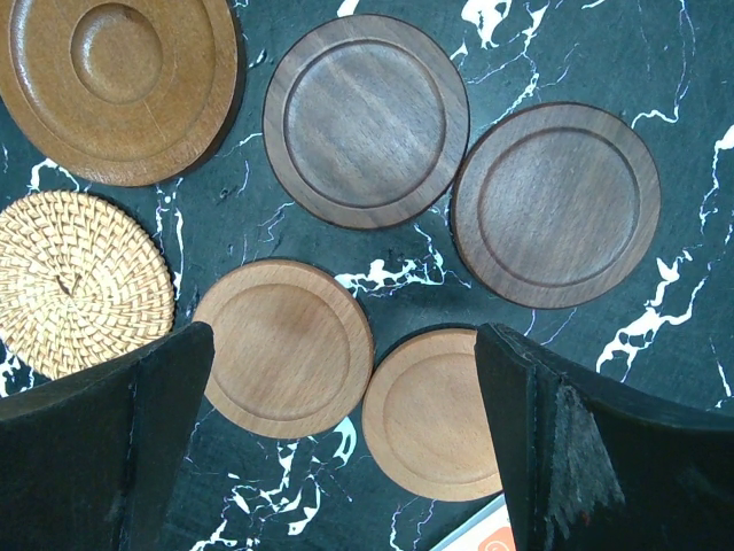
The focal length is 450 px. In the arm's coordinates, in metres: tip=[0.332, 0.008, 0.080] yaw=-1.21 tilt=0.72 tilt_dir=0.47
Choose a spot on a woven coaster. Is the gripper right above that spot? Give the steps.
Woven coaster: at (85, 280)
Where the gripper would land: (359, 292)
Offset right in the image: about -0.132 m
Offset up in the image: about 0.004 m
Image right, in the arm's axes = (cos(yaw), sin(yaw)) = (cos(-1.21), sin(-1.21)) = (0.353, -0.936)
Image up, in the arm's axes = (-sin(yaw), cos(yaw)) = (0.936, 0.353)
Move = offset right * image right + offset up * image up = -0.132 * (0.353, -0.936) + 0.004 * (0.936, 0.353) = (-0.043, 0.125) m
New position = tip + move = (0.332, 0.008) + (-0.043, 0.125) = (0.289, 0.133) m
Distance to move = sqrt((-0.043)^2 + 0.125^2) = 0.132 m
Lined up (within 0.02 m)? 0.132 >= 0.02, so no
